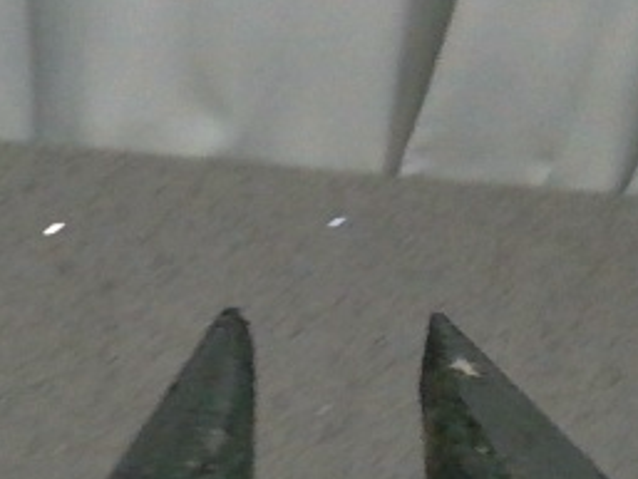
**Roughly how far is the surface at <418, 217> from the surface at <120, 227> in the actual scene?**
My estimate is 15.3 centimetres.

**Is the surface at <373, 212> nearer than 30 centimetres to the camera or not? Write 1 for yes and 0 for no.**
0

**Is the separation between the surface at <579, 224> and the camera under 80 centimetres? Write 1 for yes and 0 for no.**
1

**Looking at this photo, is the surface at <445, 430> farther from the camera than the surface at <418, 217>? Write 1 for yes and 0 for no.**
0

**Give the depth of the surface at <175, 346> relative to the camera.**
I'd estimate 43.0 centimetres.

